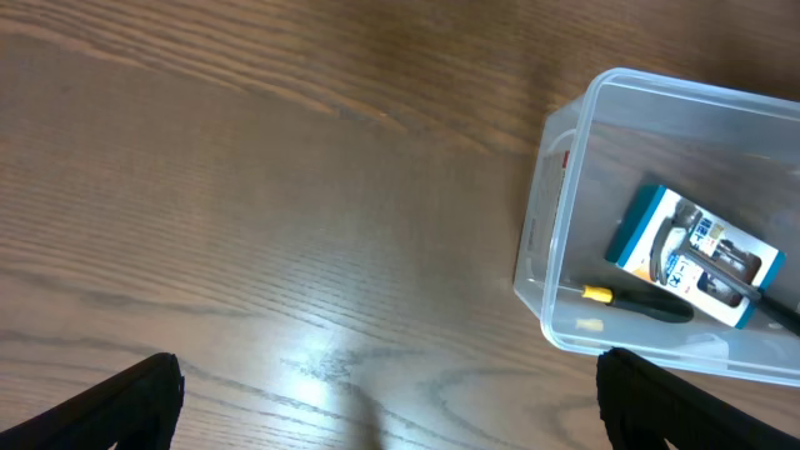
the container seen at <698, 138> sideways correction: 10.3 inches to the right.
the screwdriver seen at <663, 306> sideways distance from gripper: 9.2 inches to the right.
fingertip plane to the screwdriver seen at <663, 306>: 8.7 inches.
